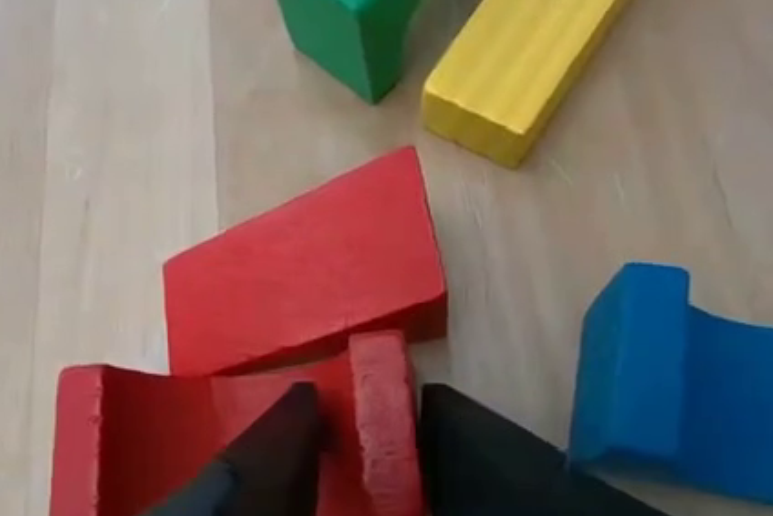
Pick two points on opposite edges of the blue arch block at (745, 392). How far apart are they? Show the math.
Actual size ≈ 2.8 cm
Edge pixels: (724, 495), (759, 327)
Size in the image = √((759 − 724)² + (495 − 327)²) = 172 px
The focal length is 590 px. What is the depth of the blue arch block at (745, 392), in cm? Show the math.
Depth = focal length × actual size / size in the image = 590 × 2.8 / 172 = 9.6 cm
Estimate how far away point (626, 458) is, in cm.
8.3
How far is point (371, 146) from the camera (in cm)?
13.5
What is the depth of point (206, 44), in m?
0.153
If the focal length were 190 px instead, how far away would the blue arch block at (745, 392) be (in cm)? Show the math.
Depth = focal length × actual size / size in the image = 190 × 2.8 / 172 = 3.1 cm
